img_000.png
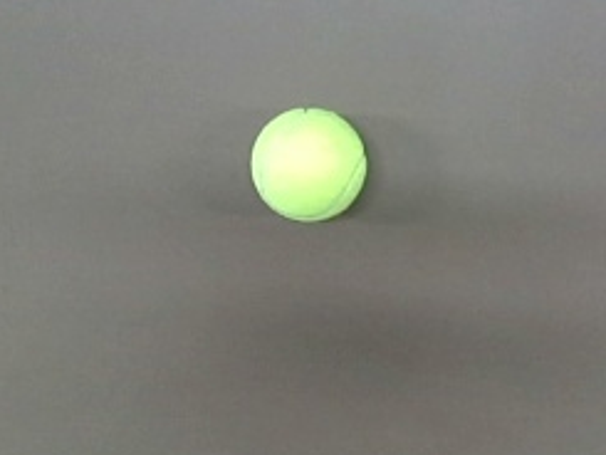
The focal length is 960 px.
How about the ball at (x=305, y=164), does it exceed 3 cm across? yes
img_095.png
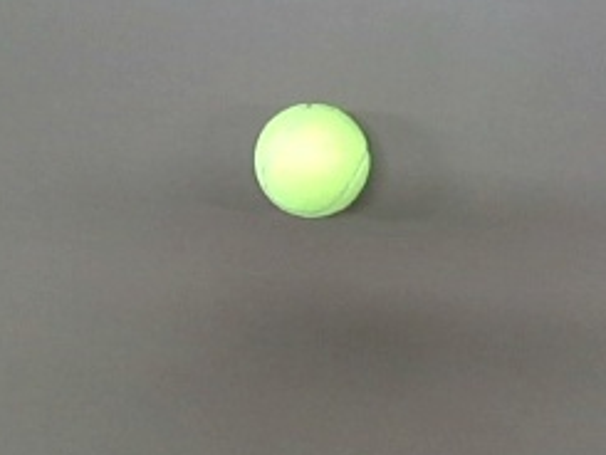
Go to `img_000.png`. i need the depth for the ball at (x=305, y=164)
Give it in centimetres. 53.3 cm
